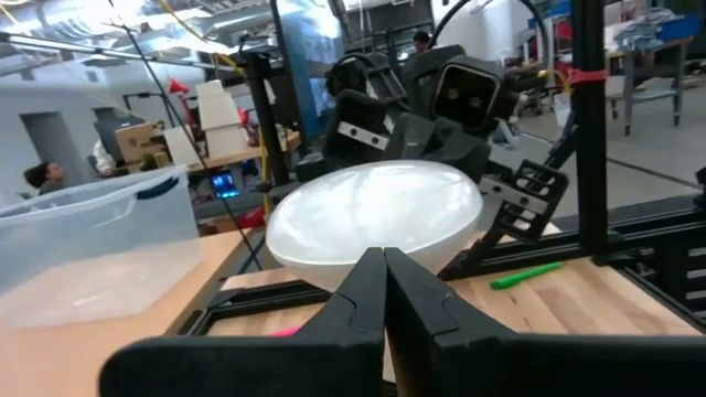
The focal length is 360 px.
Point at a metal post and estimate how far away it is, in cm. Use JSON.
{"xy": [256, 62], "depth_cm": 98.9}
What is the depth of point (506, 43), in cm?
502.7
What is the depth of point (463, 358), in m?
0.050
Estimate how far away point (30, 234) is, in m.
0.681
